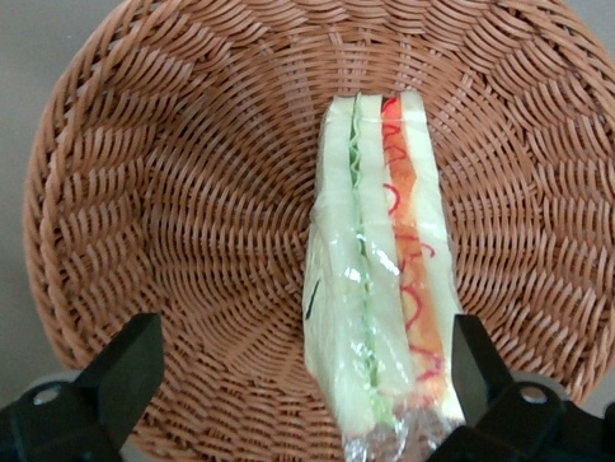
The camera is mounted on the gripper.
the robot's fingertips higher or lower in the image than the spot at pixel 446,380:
higher
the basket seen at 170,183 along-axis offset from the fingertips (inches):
4
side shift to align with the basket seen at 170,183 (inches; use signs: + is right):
-3
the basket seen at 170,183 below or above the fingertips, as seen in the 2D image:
above
